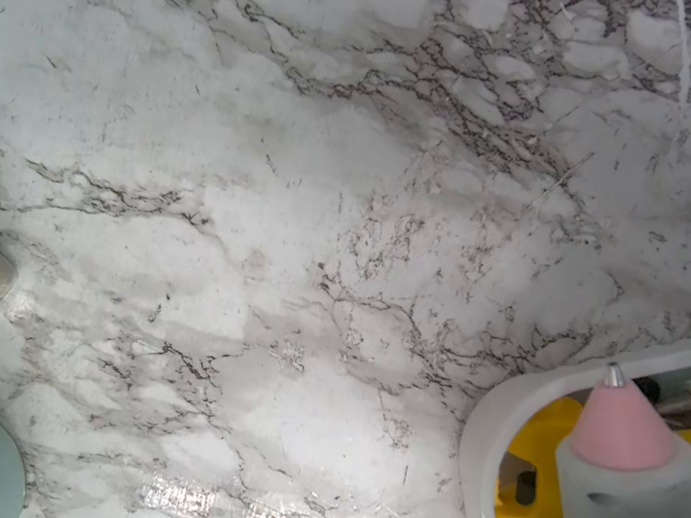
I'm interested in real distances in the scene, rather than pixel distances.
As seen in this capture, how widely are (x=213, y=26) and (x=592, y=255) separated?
22.2 cm

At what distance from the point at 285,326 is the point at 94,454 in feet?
0.41

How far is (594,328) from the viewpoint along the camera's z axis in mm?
289

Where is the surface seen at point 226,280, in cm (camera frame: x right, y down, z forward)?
(-6.4, 1.1, 26.5)

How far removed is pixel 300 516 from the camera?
266 mm

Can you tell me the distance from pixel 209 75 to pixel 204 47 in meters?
0.01

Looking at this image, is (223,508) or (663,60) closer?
(223,508)

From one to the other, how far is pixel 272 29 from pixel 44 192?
14.2cm

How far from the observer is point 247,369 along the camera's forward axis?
0.870 feet

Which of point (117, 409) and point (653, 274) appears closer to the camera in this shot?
point (117, 409)

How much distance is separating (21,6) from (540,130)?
27.0 centimetres

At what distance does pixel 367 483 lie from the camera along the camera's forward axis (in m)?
0.27

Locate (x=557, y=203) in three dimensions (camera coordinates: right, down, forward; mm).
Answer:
(104, -24, 288)

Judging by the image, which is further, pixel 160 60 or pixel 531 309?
pixel 531 309

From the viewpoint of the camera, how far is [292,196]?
271mm

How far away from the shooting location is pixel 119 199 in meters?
0.26

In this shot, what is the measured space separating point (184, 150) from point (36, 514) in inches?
8.00

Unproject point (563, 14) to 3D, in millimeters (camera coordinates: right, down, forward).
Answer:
(103, -111, 291)

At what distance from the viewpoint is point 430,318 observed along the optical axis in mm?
278

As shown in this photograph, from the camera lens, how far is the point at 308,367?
0.27 meters

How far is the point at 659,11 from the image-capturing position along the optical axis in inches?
11.68
